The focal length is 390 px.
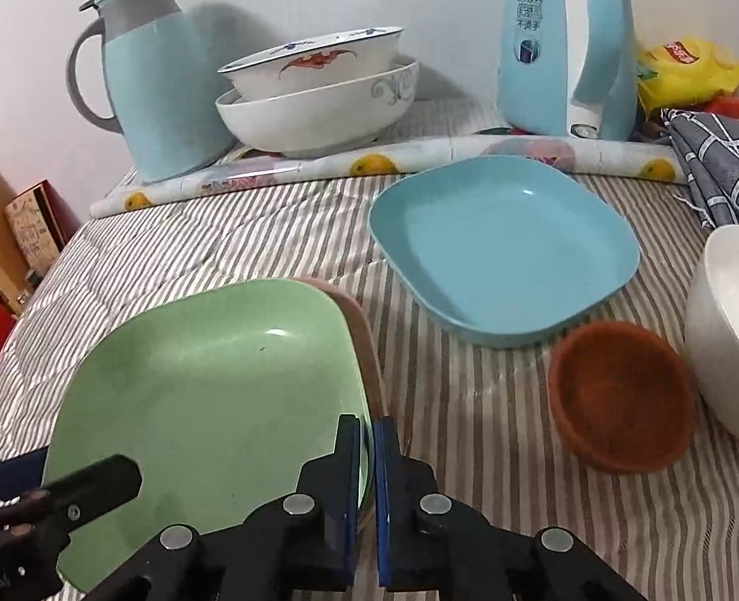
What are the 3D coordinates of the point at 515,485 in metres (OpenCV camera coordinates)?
(0.061, 0.075, 0.140)

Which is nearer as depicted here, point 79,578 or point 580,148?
point 79,578

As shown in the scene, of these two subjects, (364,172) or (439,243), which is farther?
(364,172)

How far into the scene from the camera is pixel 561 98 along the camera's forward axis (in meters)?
0.274

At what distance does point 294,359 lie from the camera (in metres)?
0.172

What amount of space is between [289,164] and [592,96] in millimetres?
258

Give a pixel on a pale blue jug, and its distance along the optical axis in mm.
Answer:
(155, 84), 311 mm

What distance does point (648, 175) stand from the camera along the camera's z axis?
10.17 inches

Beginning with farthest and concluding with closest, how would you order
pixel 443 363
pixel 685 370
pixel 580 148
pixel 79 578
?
1. pixel 580 148
2. pixel 443 363
3. pixel 685 370
4. pixel 79 578

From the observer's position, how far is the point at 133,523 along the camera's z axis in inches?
5.11

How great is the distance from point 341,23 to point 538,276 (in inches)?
14.81

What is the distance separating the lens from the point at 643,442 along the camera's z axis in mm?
129

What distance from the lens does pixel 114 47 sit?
0.894ft

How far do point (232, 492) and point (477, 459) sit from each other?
4.07 inches

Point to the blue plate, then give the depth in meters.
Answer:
(505, 249), 0.226 meters

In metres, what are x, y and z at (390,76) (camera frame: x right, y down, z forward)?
(0.017, -0.179, 0.275)

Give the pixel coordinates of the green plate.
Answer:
(207, 403)

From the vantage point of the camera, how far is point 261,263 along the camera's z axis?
0.260m

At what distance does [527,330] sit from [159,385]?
18.2cm

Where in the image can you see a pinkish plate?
(359,320)

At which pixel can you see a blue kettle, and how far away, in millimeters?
(568,34), 233 millimeters

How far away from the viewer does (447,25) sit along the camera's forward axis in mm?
364
